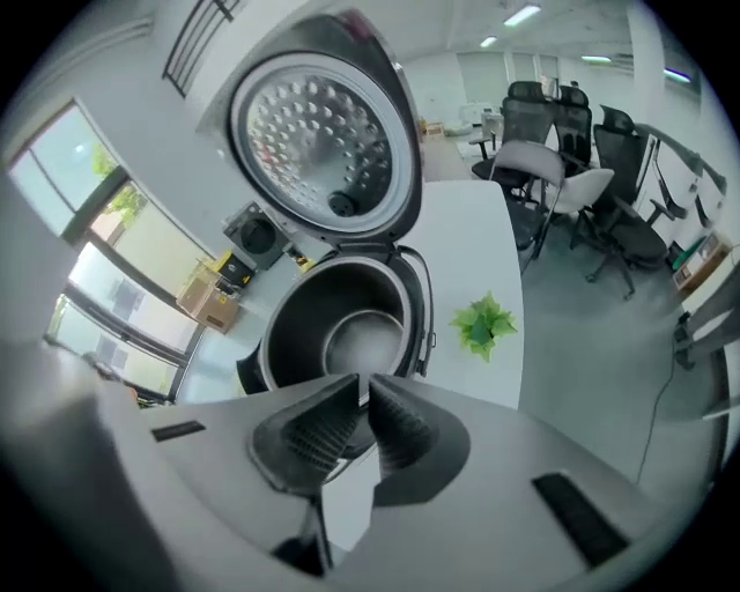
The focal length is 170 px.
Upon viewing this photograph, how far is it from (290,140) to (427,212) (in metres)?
0.541

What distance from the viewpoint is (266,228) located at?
2.232m

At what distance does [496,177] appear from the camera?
1017 mm

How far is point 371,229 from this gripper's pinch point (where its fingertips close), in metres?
0.200

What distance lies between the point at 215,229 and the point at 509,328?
3.481 metres

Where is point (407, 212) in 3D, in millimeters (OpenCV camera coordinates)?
(45, -92, 192)

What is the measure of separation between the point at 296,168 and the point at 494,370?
1.553ft

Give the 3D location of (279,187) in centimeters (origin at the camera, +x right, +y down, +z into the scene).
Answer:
(-14.5, -16.6, 24.0)

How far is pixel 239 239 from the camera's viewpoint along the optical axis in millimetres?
2016

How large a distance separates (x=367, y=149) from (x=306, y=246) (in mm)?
2532

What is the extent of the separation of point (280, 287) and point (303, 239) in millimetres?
885

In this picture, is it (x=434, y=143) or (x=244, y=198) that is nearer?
(x=434, y=143)

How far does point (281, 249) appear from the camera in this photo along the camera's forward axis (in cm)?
253.4

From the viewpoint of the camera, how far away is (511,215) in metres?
0.833

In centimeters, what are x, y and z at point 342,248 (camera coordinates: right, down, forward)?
(-4.7, -7.7, 30.8)

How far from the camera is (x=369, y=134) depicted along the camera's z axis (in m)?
0.138

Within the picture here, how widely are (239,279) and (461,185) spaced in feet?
10.073

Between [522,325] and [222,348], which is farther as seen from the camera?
[222,348]

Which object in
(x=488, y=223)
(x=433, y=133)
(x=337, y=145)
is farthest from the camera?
(x=433, y=133)

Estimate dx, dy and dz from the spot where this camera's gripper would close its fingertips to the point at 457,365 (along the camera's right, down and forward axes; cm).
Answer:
(18.1, 9.6, 20.0)

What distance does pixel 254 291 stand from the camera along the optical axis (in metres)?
2.353

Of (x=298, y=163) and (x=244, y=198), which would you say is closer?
(x=298, y=163)

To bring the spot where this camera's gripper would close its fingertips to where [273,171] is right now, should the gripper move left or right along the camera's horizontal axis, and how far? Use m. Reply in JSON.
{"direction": "left", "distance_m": 0.136}

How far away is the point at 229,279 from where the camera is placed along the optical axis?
2.267 m

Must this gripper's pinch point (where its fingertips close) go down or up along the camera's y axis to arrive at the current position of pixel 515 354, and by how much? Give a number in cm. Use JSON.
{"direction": "down", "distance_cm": 7.4}

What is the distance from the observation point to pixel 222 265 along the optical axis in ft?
6.988

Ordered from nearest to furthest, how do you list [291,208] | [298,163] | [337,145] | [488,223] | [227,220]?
1. [337,145]
2. [298,163]
3. [291,208]
4. [488,223]
5. [227,220]
